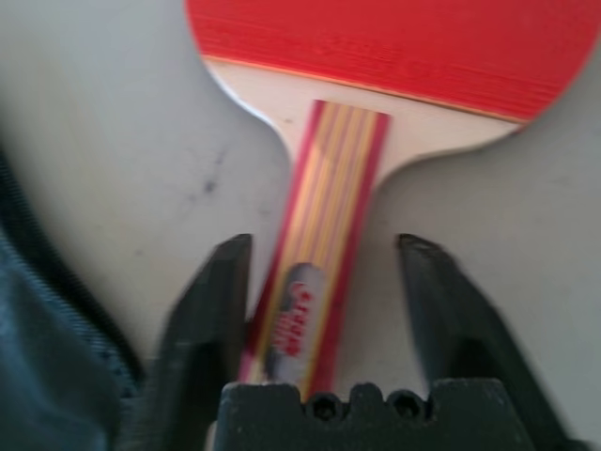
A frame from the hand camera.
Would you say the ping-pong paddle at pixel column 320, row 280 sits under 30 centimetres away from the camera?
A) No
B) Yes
B
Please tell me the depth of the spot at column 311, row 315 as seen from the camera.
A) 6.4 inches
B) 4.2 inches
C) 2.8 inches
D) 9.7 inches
B
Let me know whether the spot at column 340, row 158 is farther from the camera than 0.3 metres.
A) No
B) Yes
A
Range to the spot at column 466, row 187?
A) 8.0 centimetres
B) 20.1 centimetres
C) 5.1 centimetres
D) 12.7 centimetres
D
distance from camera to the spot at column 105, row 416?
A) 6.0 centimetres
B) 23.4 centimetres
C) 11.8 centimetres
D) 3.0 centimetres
C
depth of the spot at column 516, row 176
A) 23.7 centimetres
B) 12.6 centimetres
B
